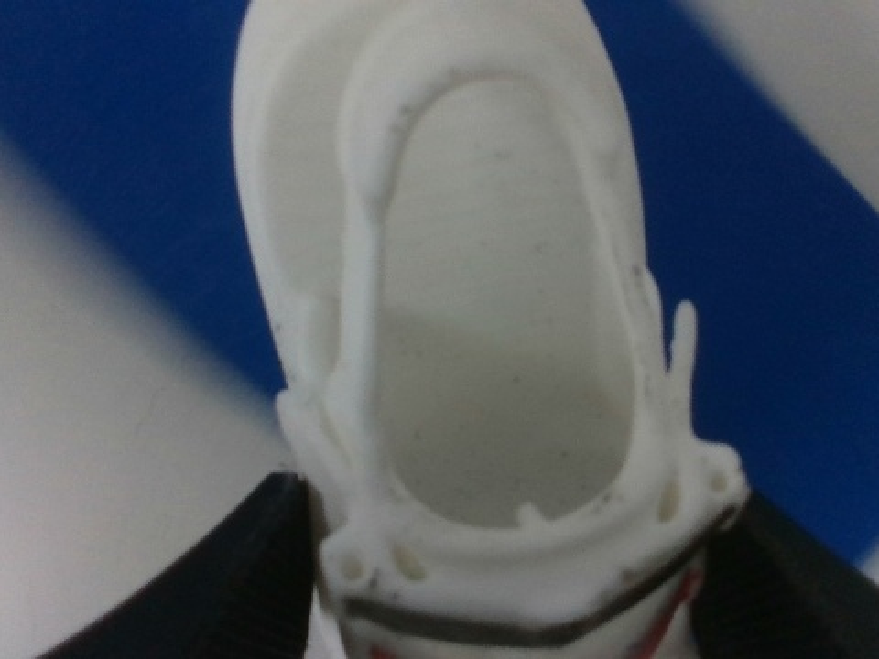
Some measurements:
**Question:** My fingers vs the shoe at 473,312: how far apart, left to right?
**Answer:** 0.3 centimetres left

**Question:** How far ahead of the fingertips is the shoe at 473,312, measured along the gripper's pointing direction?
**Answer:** 2.4 centimetres

